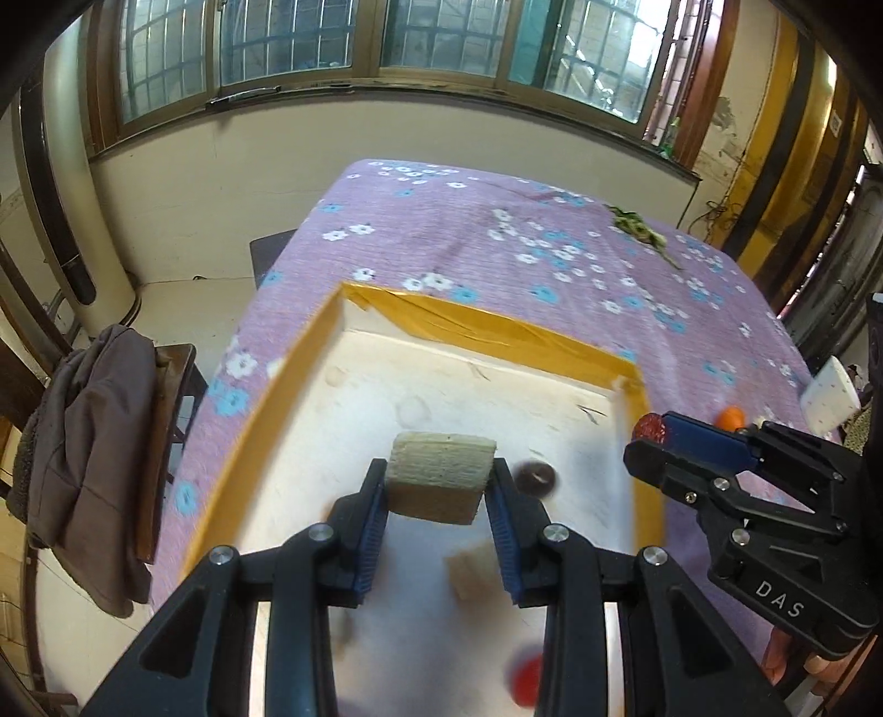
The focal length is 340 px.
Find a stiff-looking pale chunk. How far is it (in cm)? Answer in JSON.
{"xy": [439, 475], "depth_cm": 10.0}
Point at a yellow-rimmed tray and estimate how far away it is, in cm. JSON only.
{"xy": [486, 326], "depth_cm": 22.9}
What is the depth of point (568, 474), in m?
0.204
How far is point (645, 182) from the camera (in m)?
0.995
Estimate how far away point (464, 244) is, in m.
0.350
